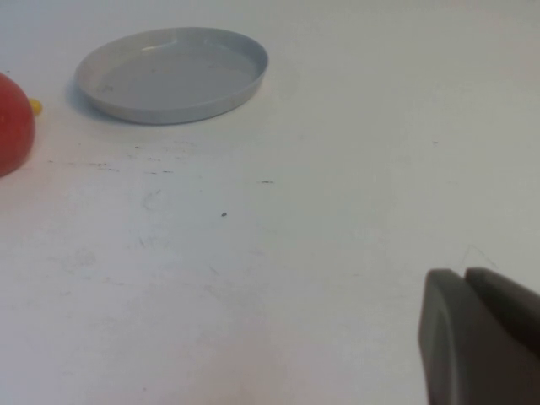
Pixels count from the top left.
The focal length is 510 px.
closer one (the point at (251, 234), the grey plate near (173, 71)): The point at (251, 234).
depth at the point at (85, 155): 0.410 m.
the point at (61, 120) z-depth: 0.455 m.
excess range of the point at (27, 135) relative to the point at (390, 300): 0.093 m.
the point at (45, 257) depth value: 0.322 m.
